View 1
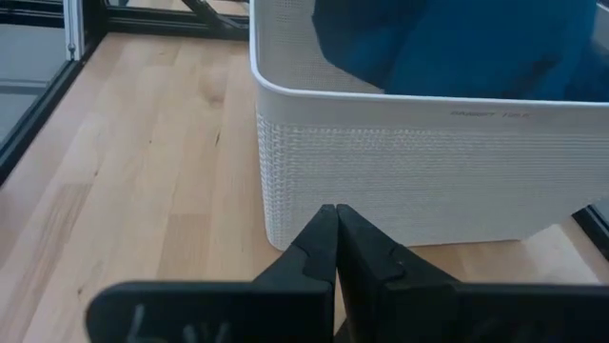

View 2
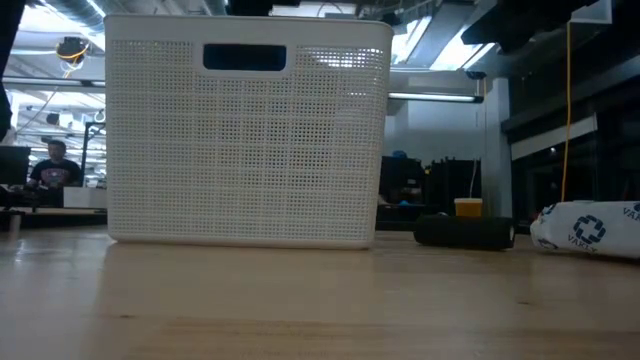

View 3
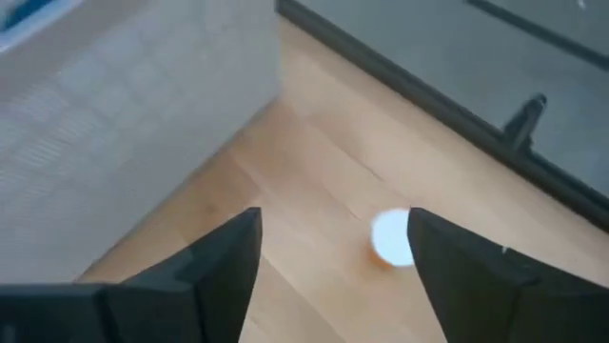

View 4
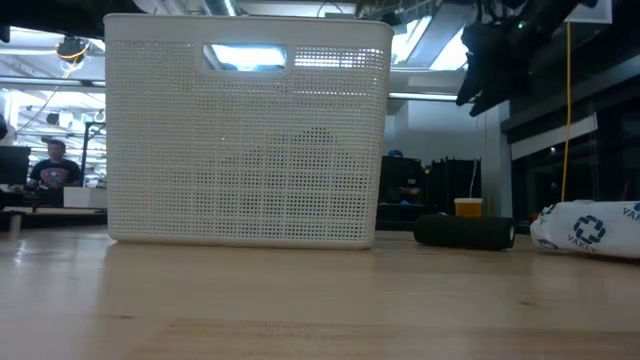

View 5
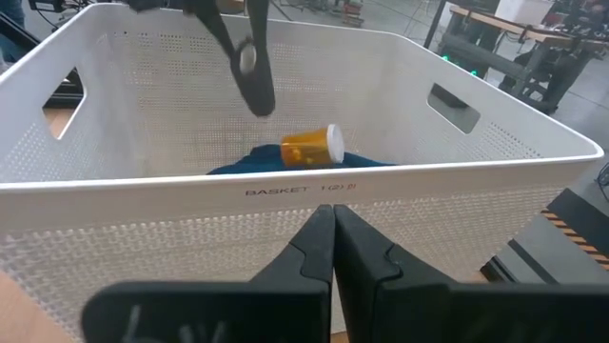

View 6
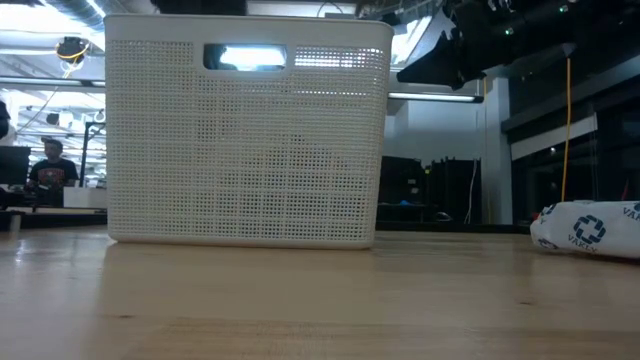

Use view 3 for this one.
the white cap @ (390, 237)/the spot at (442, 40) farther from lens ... the spot at (442, 40)
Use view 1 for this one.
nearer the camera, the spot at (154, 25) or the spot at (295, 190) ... the spot at (295, 190)
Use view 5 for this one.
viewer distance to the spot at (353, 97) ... 454 millimeters
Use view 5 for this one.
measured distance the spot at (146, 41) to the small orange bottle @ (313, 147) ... 220 millimeters
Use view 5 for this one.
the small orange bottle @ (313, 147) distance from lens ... 371 millimeters
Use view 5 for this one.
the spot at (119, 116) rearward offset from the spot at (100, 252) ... 194 millimeters
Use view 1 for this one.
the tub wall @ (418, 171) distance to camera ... 232 millimeters
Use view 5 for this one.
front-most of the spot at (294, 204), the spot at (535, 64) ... the spot at (294, 204)
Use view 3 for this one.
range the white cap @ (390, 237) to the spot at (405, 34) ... 278 millimeters
